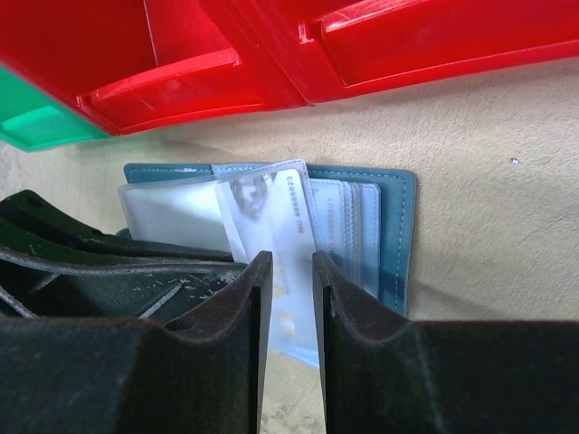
To center on the wallet at (x=394, y=184), the arm must translate right.
The camera is separated from the wallet at (x=394, y=184) by fourteen centimetres.
